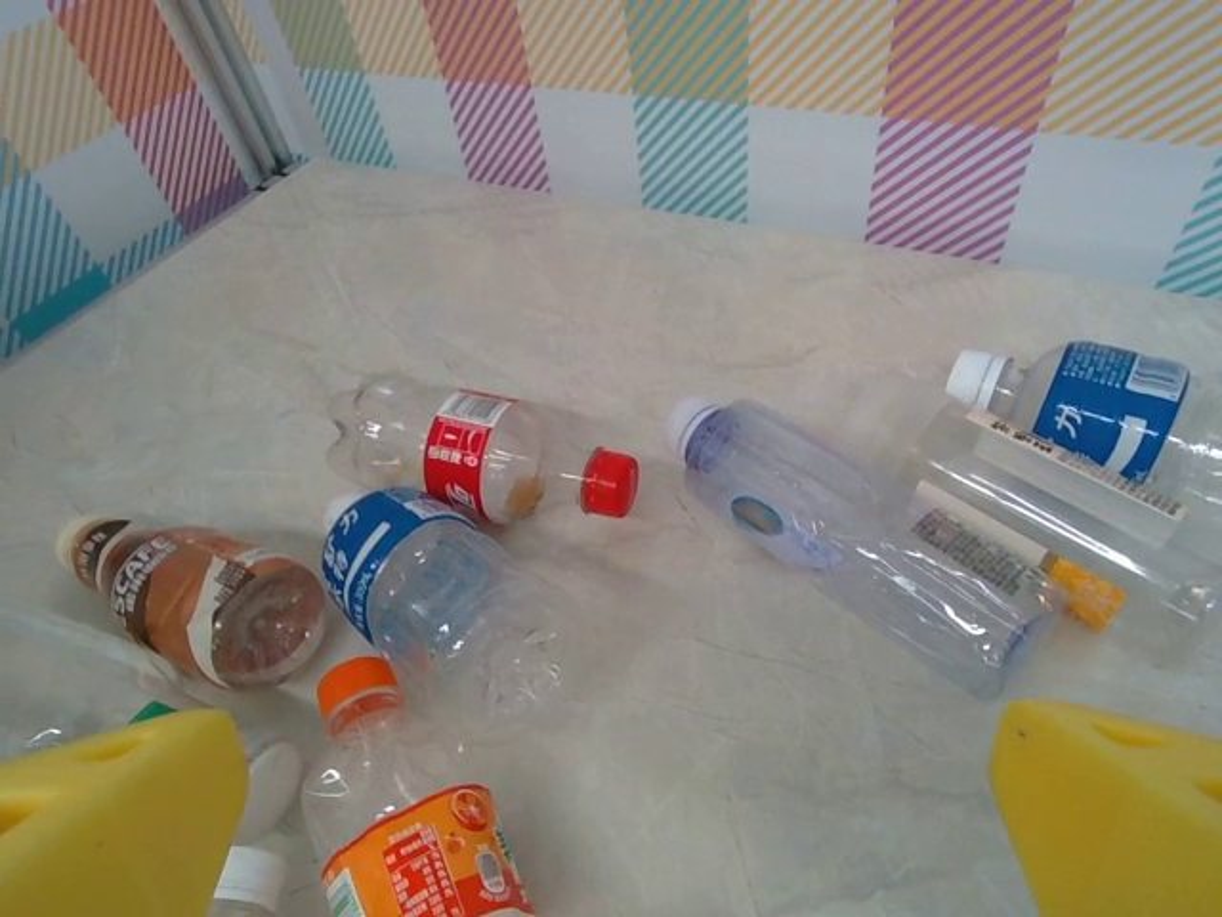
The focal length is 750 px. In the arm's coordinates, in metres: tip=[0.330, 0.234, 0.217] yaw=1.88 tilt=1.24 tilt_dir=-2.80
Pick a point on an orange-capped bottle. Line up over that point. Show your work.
Orange-capped bottle: at (411, 851)
Spot straight below the gripper: below the picture
Offset right in the picture ~ -0.080 m
Offset up in the picture ~ 0.036 m
Picture right, in the arm's axes = (cos(yaw), sin(yaw)) = (cos(1.88), sin(1.88)) = (-0.304, 0.953)
Picture up, in the arm's axes = (-sin(yaw), cos(yaw)) = (-0.953, -0.304)
Move = offset right * picture right + offset up * picture up = -0.080 * (-0.304, 0.953) + 0.036 * (-0.953, -0.304) = (-0.010, -0.087) m
Target = tip + move = (0.330, 0.234) + (-0.010, -0.087) = (0.320, 0.147) m
Distance to move = sqrt((-0.010)**2 + (-0.087)**2) = 0.088 m
Lined up already (within 0.02 m)? 0.088 >= 0.02, so no
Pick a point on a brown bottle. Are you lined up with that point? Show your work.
Brown bottle: at (201, 602)
Spot straight below the gripper: below the picture
Offset right in the picture ~ -0.182 m
Offset up in the picture ~ 0.131 m
Picture right, in the arm's axes = (cos(yaw), sin(yaw)) = (cos(1.88), sin(1.88)) = (-0.304, 0.953)
Picture up, in the arm's axes = (-sin(yaw), cos(yaw)) = (-0.953, -0.304)
Move = offset right * picture right + offset up * picture up = -0.182 * (-0.304, 0.953) + 0.131 * (-0.953, -0.304) = (-0.070, -0.213) m
Target = tip + move = (0.330, 0.234) + (-0.070, -0.213) = (0.260, 0.021) m
Distance to move = sqrt((-0.070)**2 + (-0.213)**2) = 0.224 m
Lined up (within 0.02 m)? 0.224 >= 0.02, so no
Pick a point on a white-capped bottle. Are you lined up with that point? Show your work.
White-capped bottle: at (1098, 405)
Spot straight below the gripper: below the picture
Offset right in the picture ~ 0.190 m
Offset up in the picture ~ 0.194 m
Picture right, in the arm's axes = (cos(yaw), sin(yaw)) = (cos(1.88), sin(1.88)) = (-0.304, 0.953)
Picture up, in the arm's axes = (-sin(yaw), cos(yaw)) = (-0.953, -0.304)
Move = offset right * picture right + offset up * picture up = 0.190 * (-0.304, 0.953) + 0.194 * (-0.953, -0.304) = (-0.243, 0.122) m
Target = tip + move = (0.330, 0.234) + (-0.243, 0.122) = (0.087, 0.356) m
Distance to move = sqrt((-0.243)**2 + 0.122**2) = 0.272 m
Lined up (within 0.02 m)? 0.272 >= 0.02, so no
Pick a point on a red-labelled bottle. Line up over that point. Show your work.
Red-labelled bottle: at (478, 455)
Spot straight below the gripper: below the picture
Offset right in the picture ~ -0.076 m
Offset up in the picture ~ 0.202 m
Picture right, in the arm's axes = (cos(yaw), sin(yaw)) = (cos(1.88), sin(1.88)) = (-0.304, 0.953)
Picture up, in the arm's axes = (-sin(yaw), cos(yaw)) = (-0.953, -0.304)
Move = offset right * picture right + offset up * picture up = -0.076 * (-0.304, 0.953) + 0.202 * (-0.953, -0.304) = (-0.169, -0.134) m
Target = tip + move = (0.330, 0.234) + (-0.169, -0.134) = (0.161, 0.100) m
Distance to move = sqrt((-0.169)**2 + (-0.134)**2) = 0.216 m
Lined up already (within 0.02 m)? 0.216 >= 0.02, so no
